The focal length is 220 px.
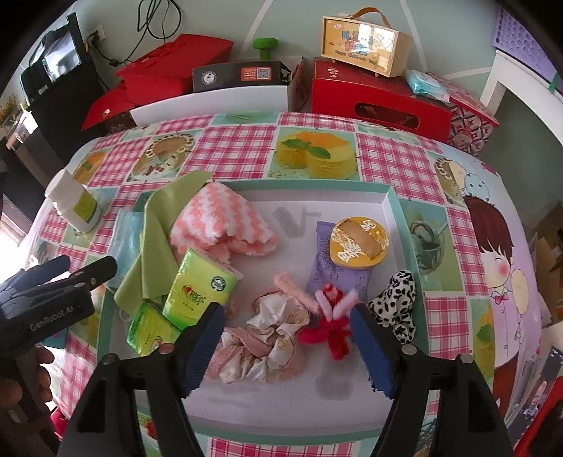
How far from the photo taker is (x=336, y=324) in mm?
146

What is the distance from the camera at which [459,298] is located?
171 mm

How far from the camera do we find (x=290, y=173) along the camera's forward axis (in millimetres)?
251

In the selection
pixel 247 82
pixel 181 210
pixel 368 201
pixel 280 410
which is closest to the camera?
pixel 280 410

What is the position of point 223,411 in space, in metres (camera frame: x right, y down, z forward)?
(-0.052, 0.137, 0.137)

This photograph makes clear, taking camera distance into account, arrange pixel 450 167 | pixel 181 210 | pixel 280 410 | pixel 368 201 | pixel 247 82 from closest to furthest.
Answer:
pixel 280 410 < pixel 181 210 < pixel 368 201 < pixel 450 167 < pixel 247 82

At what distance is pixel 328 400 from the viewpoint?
0.459 feet

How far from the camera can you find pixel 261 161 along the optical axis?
26.3 centimetres

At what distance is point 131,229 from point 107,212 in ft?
0.465

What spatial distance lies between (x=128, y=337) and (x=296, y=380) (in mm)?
152

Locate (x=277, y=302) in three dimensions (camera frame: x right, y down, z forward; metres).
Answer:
(-0.005, 0.039, 0.150)

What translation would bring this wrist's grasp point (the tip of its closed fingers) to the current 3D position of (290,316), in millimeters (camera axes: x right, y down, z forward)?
(3, 12, 18)

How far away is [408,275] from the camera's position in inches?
5.71

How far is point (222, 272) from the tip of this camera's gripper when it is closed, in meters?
0.051

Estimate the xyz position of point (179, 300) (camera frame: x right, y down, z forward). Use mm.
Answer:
(-80, 40, 147)

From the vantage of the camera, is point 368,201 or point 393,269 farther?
point 368,201

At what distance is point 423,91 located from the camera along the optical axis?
30.4 cm

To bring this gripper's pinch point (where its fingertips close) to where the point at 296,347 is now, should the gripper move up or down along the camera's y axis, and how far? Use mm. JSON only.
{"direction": "down", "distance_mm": 34}

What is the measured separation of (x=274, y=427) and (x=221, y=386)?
0.057 m

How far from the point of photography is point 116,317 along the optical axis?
164 millimetres

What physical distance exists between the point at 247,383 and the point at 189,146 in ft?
1.075

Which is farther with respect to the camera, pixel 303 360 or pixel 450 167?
pixel 450 167

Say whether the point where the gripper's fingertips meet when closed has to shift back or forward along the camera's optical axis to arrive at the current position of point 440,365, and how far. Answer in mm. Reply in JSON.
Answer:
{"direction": "back", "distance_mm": 70}

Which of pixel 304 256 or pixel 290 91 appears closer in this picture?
pixel 304 256

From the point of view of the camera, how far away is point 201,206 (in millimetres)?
168

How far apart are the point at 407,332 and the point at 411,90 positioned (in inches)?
19.92

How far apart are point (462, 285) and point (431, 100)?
0.423 meters
